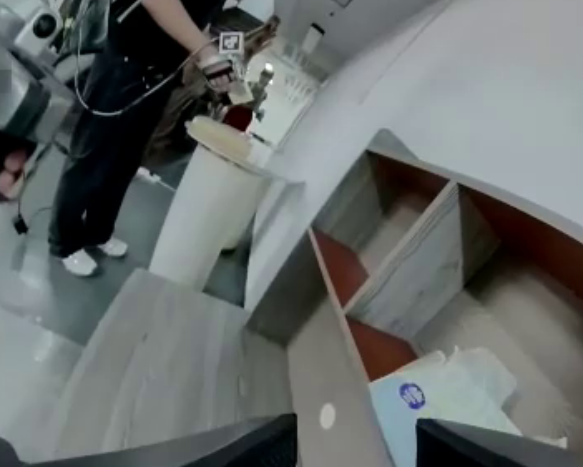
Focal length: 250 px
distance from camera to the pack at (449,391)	13.8 centimetres
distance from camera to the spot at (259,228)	194.5 centimetres
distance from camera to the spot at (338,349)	47.1 centimetres
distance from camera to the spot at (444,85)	67.1 centimetres
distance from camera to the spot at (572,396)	10.7 centimetres
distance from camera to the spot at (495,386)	15.5 centimetres
